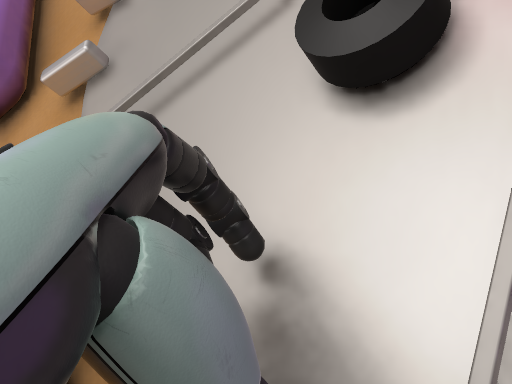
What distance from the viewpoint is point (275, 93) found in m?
0.27

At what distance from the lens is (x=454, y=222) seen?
0.574 ft

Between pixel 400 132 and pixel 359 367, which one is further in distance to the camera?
pixel 400 132

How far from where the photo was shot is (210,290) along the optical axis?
0.09 meters

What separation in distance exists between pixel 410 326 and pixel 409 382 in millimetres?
18

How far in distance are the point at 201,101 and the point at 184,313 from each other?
0.770 ft

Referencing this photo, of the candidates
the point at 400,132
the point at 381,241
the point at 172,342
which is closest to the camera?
the point at 172,342

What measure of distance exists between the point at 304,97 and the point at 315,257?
94 millimetres

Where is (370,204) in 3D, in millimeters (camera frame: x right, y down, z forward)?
(47, 5, 199)

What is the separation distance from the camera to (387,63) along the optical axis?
0.707ft

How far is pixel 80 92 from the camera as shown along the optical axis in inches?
17.33

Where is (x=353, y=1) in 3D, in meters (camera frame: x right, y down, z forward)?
(0.049, -0.097, 0.248)

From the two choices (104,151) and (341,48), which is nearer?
(104,151)

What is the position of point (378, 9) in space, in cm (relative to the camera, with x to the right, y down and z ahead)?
(5.3, -7.9, 21.1)

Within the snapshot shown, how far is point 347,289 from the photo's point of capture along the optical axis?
185 mm

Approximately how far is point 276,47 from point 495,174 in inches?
6.29

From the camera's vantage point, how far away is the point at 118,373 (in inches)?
3.50

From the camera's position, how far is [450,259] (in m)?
0.17

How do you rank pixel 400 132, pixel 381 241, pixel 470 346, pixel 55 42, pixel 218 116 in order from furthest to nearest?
pixel 55 42, pixel 218 116, pixel 400 132, pixel 381 241, pixel 470 346

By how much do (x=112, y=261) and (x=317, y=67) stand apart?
17.7cm

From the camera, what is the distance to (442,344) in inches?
6.17

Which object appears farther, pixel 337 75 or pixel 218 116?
pixel 218 116

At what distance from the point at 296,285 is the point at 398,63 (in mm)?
107
